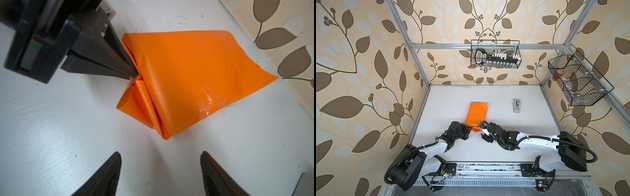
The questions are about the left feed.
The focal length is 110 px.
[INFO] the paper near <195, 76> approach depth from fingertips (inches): 3.4
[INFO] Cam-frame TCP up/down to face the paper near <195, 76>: up
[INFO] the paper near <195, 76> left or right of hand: right
